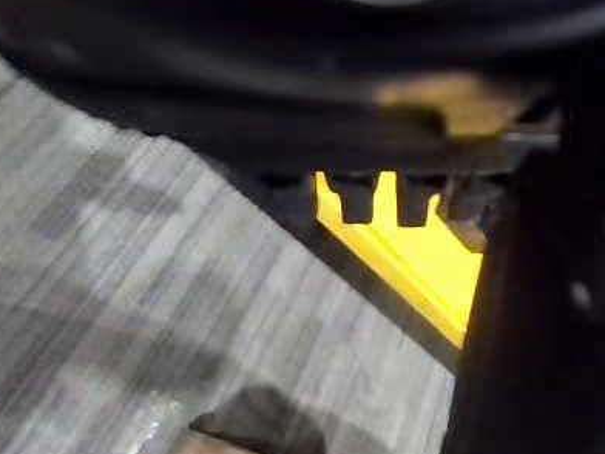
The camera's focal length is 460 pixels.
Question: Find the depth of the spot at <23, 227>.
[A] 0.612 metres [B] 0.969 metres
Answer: [A] 0.612 metres

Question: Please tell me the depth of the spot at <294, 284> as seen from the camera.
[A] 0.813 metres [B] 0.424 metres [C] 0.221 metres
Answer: [A] 0.813 metres

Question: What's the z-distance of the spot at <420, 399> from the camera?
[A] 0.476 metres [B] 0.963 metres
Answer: [B] 0.963 metres

